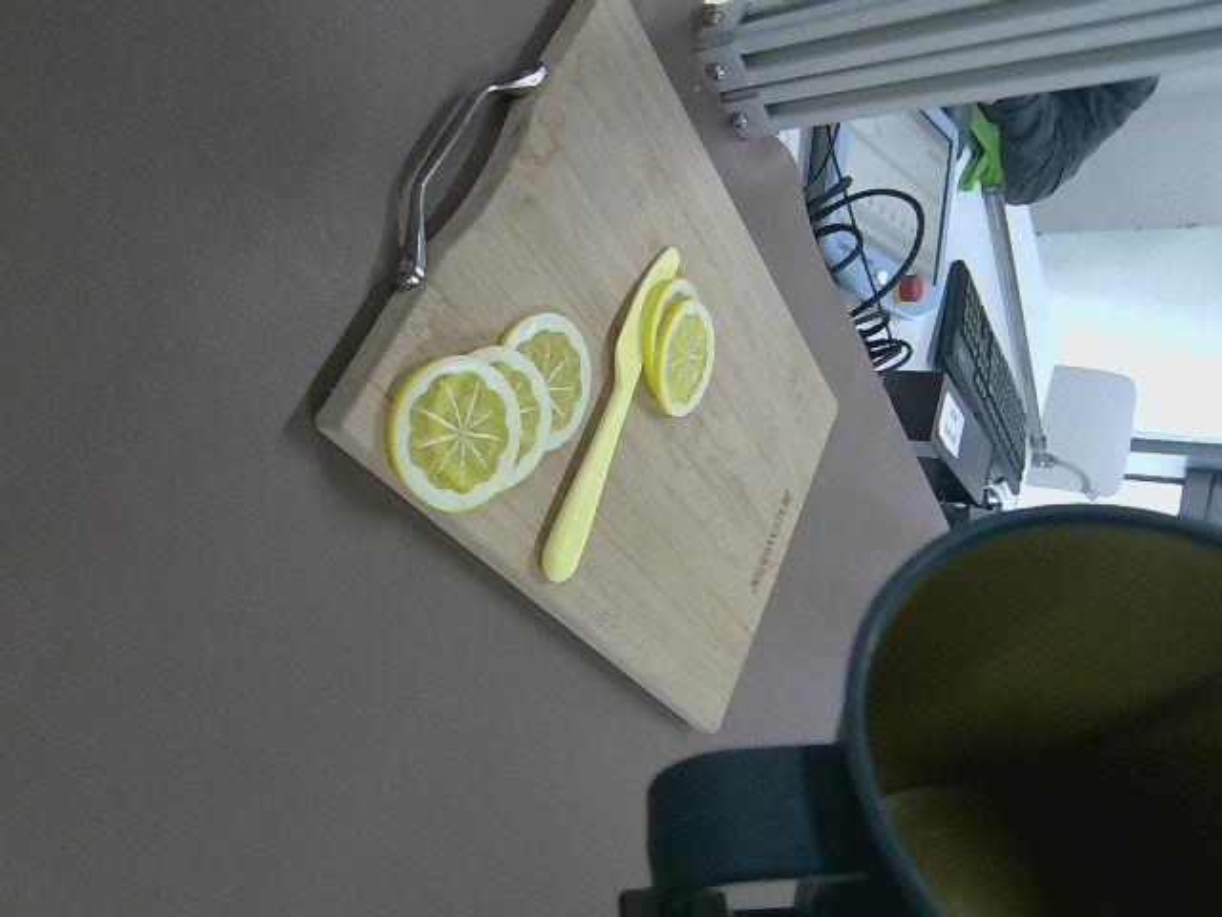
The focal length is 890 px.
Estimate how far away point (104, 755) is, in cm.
26.4
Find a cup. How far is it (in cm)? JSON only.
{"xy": [1024, 763], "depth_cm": 17.1}
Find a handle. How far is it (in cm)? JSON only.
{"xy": [575, 520], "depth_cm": 38.7}
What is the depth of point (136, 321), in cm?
25.9
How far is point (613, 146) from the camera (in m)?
0.40
